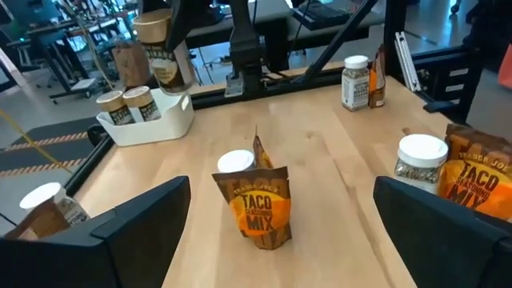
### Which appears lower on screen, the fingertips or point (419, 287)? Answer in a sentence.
Point (419, 287) is lower in the image.

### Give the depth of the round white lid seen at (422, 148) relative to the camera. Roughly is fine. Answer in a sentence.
Along the camera's viewing axis, the round white lid seen at (422, 148) is 0.27 meters out.

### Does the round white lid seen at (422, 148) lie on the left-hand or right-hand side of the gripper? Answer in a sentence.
For alignment with the round white lid seen at (422, 148), the direction of travel is right.

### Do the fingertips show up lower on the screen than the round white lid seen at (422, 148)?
Yes.

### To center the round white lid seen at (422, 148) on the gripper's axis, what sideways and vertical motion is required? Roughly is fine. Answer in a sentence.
The in-plane displacement from the gripper axis to the round white lid seen at (422, 148) amounts to 0.16 meters to the right and 0.04 meters down.

